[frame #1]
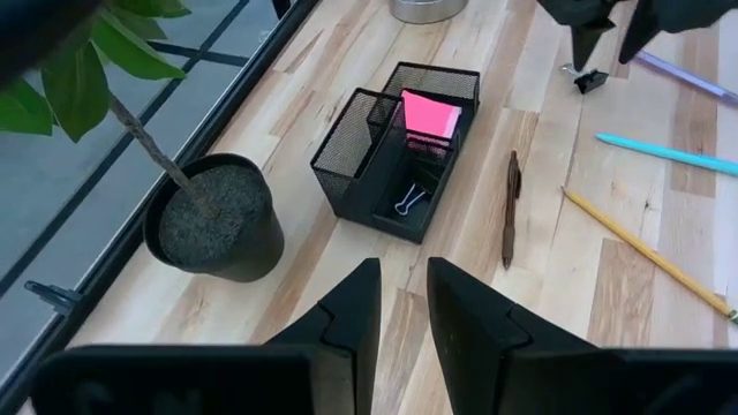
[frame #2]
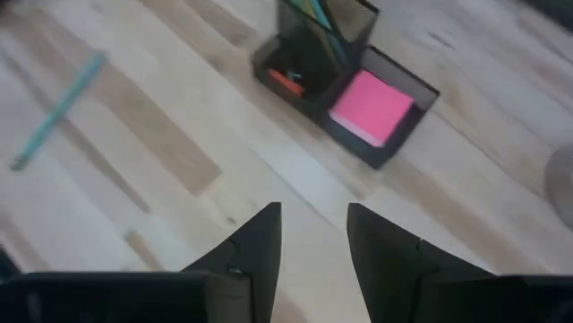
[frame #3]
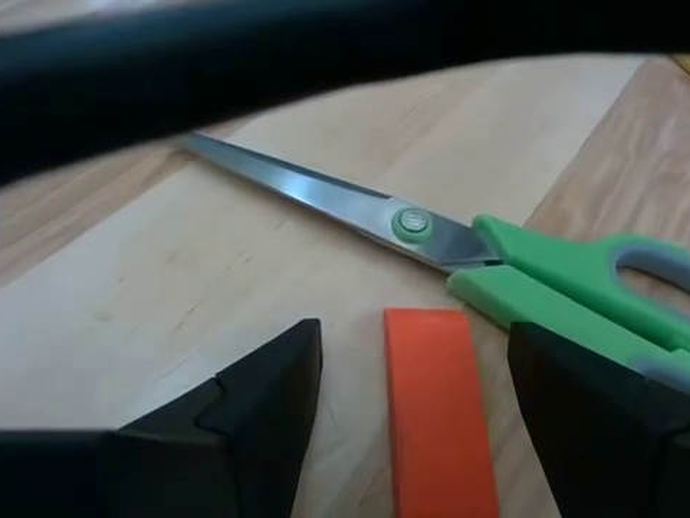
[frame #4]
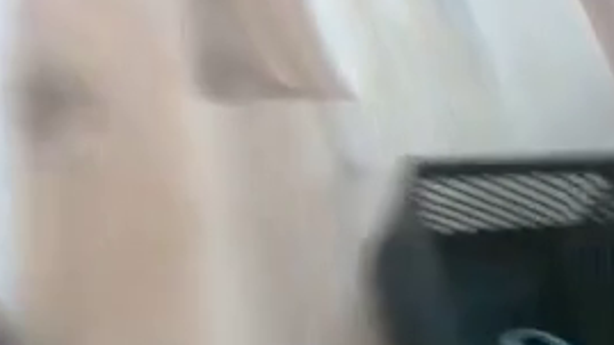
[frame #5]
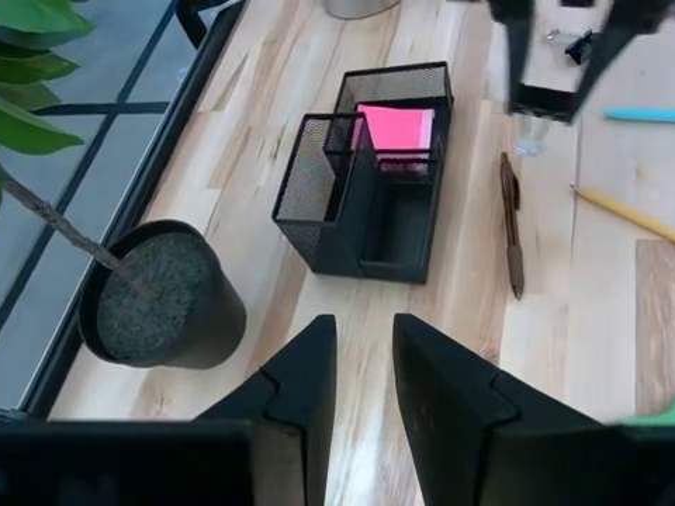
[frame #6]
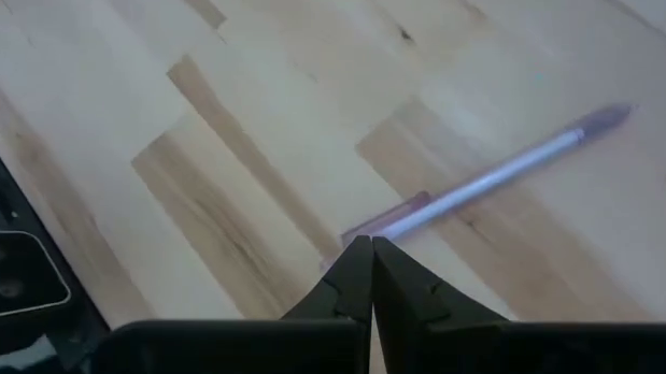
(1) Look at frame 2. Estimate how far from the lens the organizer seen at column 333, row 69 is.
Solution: 34.9 centimeters
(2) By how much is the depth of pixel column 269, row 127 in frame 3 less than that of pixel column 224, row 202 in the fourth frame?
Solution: 4.9 centimeters
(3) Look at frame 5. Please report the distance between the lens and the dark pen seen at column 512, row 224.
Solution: 38.7 centimeters
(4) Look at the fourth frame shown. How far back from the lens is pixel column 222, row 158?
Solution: 19.3 centimeters
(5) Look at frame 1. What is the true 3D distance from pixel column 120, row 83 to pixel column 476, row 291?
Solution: 261.1 centimeters
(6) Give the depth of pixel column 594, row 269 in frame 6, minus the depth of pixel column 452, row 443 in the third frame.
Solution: 4.7 centimeters
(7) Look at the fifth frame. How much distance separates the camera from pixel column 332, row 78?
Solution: 54.0 centimeters
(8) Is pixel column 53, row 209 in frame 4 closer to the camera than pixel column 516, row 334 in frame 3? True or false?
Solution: false
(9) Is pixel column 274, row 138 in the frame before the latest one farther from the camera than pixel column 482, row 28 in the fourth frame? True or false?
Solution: true
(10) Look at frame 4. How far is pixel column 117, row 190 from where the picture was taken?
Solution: 18.3 centimeters
